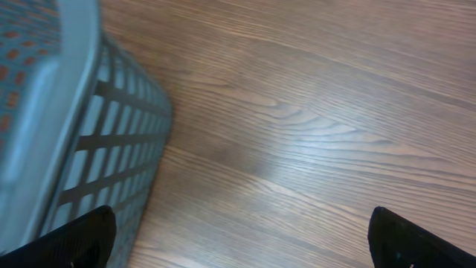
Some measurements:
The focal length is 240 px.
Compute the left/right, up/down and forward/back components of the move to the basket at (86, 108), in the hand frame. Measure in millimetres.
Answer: 89 millimetres to the left, 24 millimetres up, 62 millimetres forward
